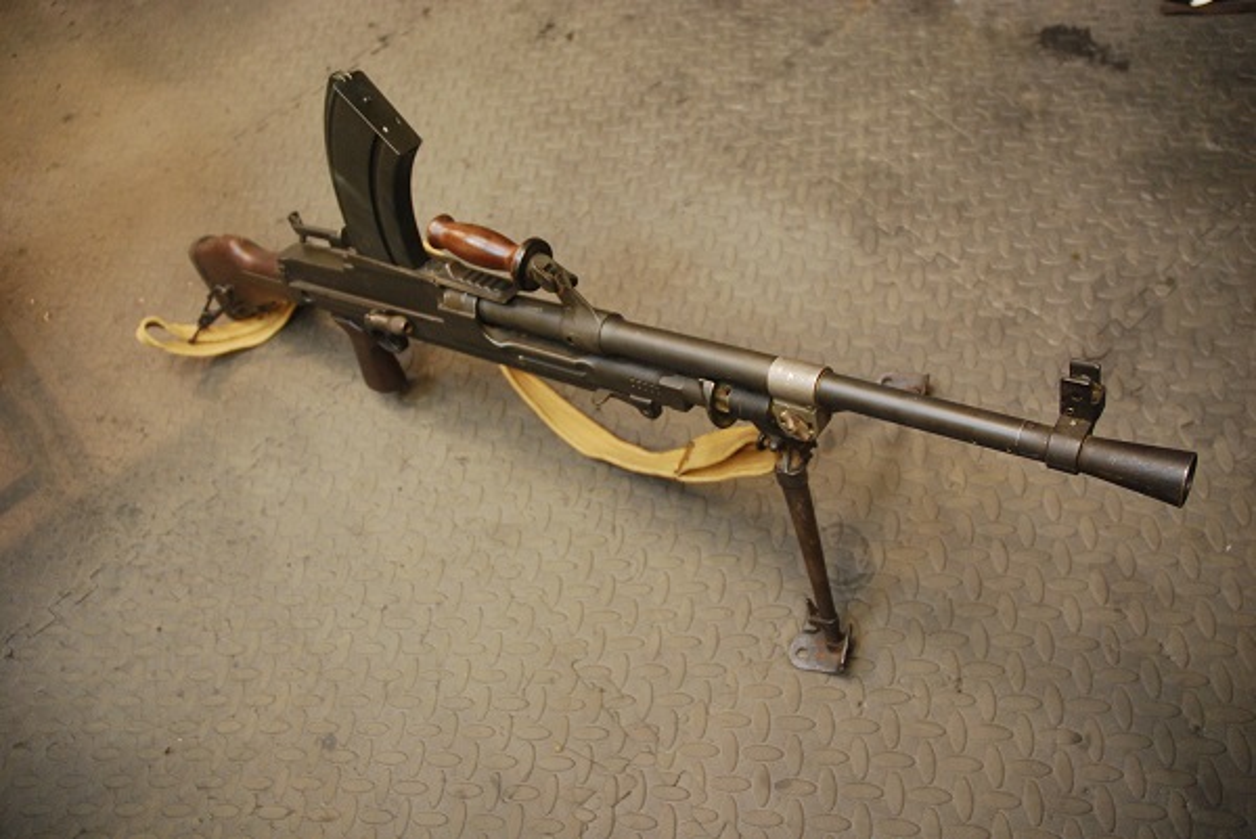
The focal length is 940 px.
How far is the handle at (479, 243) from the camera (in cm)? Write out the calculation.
Opposite edges: (426, 229), (516, 259)
Physical size ≈ 8.5 cm
Apparent size = sqrt((516 - 426)^2 + (259 - 229)^2) = 95 px
Depth = focal length * physical size / apparent size = 940 * 8.5 / 95 = 84.1 cm
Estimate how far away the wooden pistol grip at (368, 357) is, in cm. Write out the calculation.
Opposite edges: (335, 319), (405, 392)
Physical size ≈ 11.7 cm
Apparent size = sqrt((405 - 335)^2 + (392 - 319)^2) = 101 px
Depth = focal length * physical size / apparent size = 940 * 11.7 / 101 = 108.9 cm
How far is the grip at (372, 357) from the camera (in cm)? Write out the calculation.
Opposite edges: (335, 319), (404, 392)
Physical size ≈ 11.6 cm
Apparent size = sqrt((404 - 335)^2 + (392 - 319)^2) = 100 px
Depth = focal length * physical size / apparent size = 940 * 11.6 / 100 = 109.0 cm
